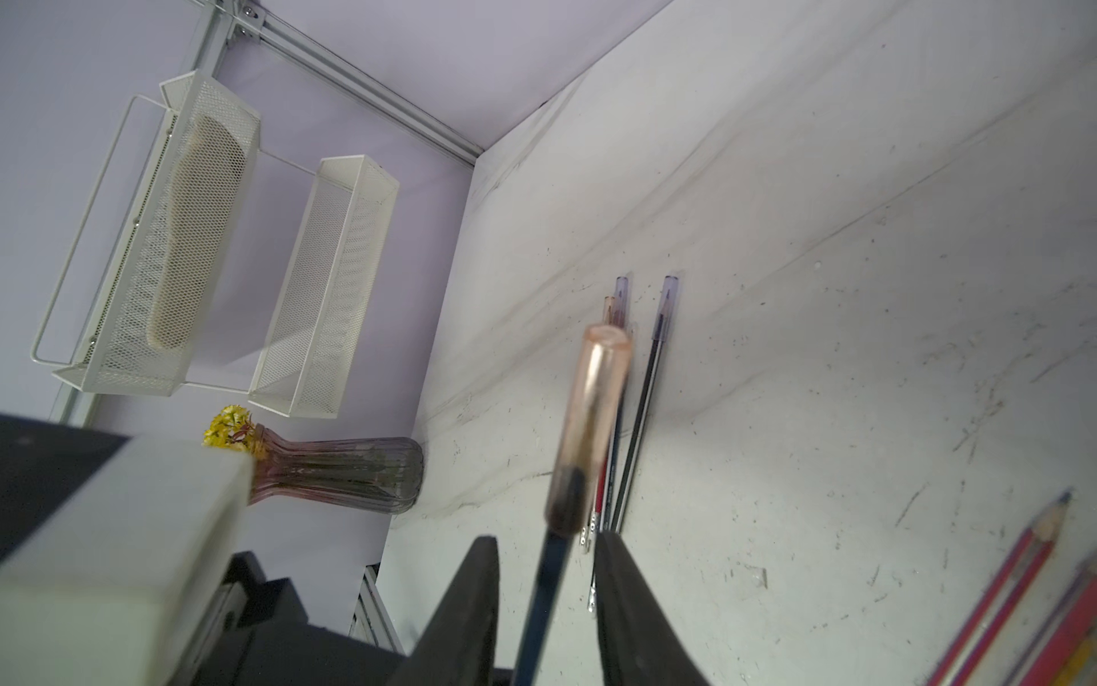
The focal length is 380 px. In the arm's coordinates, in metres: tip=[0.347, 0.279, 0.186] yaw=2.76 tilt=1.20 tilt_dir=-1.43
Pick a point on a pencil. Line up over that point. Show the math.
Pencil: pixel (977, 637)
Spot straight below the gripper: (818, 555)
Error right in the image ≈ 0.046 m
Error up in the image ≈ -0.024 m
Image right, in the arm's axes = (cos(yaw), sin(yaw)) = (cos(2.76), sin(2.76)) = (-0.928, 0.372)
Image up, in the arm's axes = (-sin(yaw), cos(yaw)) = (-0.372, -0.928)
Move = error right * image right + error up * image up = 0.046 * (-0.928, 0.372) + (-0.024) * (-0.372, -0.928) = (-0.034, 0.039) m
New position = tip + move = (0.347, 0.279) + (-0.034, 0.039) = (0.313, 0.318) m
Distance to move = sqrt((-0.034)^2 + 0.039^2) = 0.052 m
Lined up before moving (within 0.02 m)? 0.052 >= 0.02, so no
